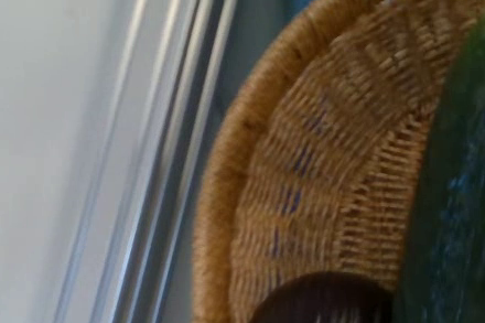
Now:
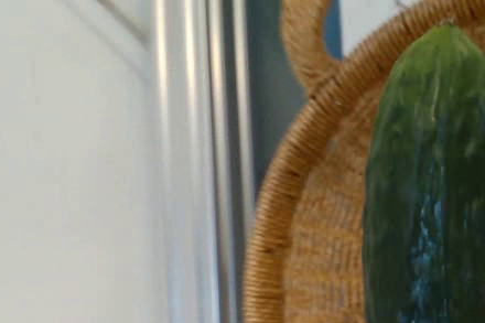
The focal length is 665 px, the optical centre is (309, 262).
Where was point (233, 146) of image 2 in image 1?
[206, 42]
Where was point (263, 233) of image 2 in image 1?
[249, 103]
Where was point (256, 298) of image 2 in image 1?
[221, 167]
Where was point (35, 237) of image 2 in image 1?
out of view
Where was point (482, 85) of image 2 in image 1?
moved
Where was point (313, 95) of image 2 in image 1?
out of view
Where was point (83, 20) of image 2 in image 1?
out of view
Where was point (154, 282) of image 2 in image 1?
[81, 156]
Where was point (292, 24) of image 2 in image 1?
out of view
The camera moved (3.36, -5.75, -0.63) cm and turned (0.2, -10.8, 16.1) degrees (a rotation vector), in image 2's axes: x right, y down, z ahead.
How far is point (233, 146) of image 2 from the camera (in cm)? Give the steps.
Same point in image 1: (206, 42)
Lens distortion: small
Corrected for the turn = (206, 42) rotated by (-0.2, 10.8, -16.1) degrees = (275, 68)
Shift in y = 68 − 146 = -78 px
Pixels from centre = 68 − 262 = -194 px
Depth = (focal length × move down − pixels from centre × move ahead) ÷ shift = (665 × (-5.75) − (-194) × (-0.63)) ÷ (-78) = (-3823.75 − 122.22) ÷ (-78) = -3945.97 ÷ (-78) = 50.6 cm
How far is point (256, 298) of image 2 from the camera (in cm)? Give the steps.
Same point in image 1: (221, 167)
Lens distortion: small
Corrected for the turn = (221, 167) rotated by (-0.2, 10.8, -16.1) degrees = (323, 181)
Shift in y = 181 − 298 = -117 px
Pixels from centre = 181 − 262 = -81 px
Depth = (focal length × move down − pixels from centre × move ahead) ÷ shift = (665 × (-5.75) − (-81) × (-0.63)) ÷ (-117) = (-3823.75 − 51.03) ÷ (-117) = -3874.78 ÷ (-117) = 33.1 cm
